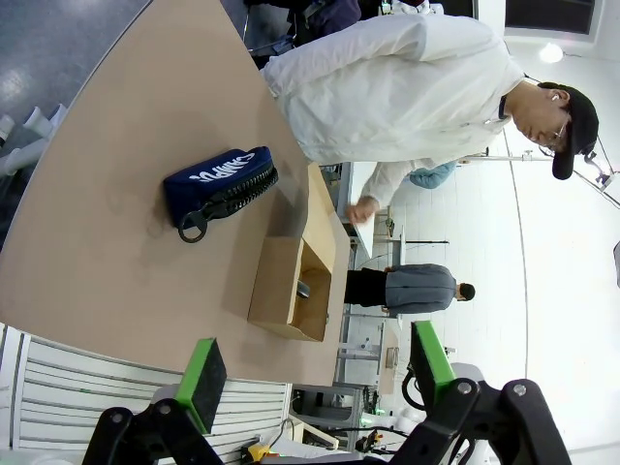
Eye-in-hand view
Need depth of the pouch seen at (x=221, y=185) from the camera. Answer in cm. 43.8 cm.
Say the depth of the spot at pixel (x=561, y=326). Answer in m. 3.513 m.
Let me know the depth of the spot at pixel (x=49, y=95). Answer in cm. 96.5 cm.
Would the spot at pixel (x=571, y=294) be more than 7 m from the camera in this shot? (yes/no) No.
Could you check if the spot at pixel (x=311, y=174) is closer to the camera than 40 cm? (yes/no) No.
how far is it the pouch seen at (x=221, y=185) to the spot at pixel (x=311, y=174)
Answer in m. 0.390 m.
